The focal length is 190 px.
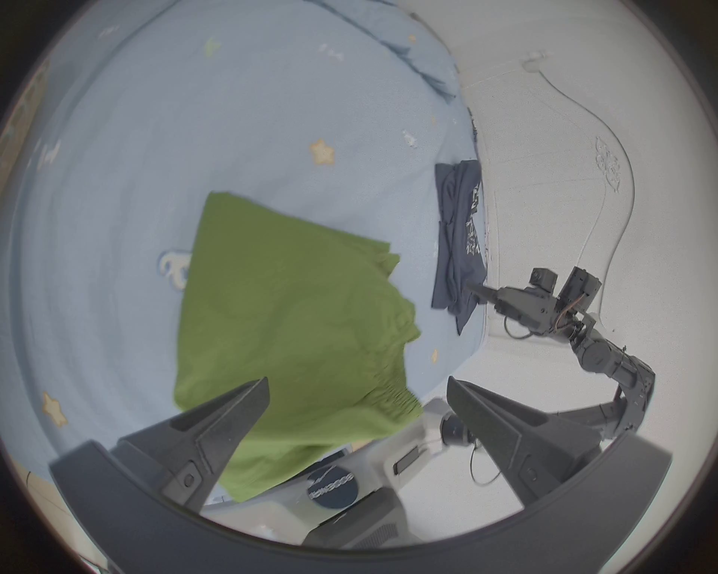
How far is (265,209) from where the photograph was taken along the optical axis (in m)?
0.172

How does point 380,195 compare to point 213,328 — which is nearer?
point 213,328

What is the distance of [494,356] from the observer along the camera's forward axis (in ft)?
2.221

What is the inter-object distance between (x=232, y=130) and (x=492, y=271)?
2.899ft

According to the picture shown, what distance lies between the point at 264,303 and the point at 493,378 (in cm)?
90.2

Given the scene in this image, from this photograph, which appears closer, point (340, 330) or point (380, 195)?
point (340, 330)

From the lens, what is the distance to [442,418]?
1.297 ft

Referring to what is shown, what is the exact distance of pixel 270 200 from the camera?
17.7cm

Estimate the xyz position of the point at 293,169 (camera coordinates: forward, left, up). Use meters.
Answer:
(0.191, 0.073, 0.131)

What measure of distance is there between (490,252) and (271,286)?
0.833 m

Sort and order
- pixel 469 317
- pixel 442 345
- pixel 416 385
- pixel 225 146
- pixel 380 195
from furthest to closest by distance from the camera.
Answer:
1. pixel 469 317
2. pixel 442 345
3. pixel 416 385
4. pixel 380 195
5. pixel 225 146

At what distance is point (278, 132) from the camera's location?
17.3 cm

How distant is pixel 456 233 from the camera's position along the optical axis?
42.7 cm

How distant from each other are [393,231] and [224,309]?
25.4cm

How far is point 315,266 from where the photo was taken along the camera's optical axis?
0.199 m

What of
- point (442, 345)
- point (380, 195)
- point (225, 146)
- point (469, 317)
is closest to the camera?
point (225, 146)

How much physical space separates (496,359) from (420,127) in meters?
0.853

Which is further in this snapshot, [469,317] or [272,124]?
[469,317]

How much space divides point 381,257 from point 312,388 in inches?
7.27

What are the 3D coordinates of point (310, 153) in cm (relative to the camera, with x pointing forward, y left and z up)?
(20.2, 5.8, 16.2)

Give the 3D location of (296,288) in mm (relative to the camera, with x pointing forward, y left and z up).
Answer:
(188, 62, -1)

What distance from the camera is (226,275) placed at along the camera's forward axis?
150 mm

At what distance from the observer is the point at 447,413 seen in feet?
1.337
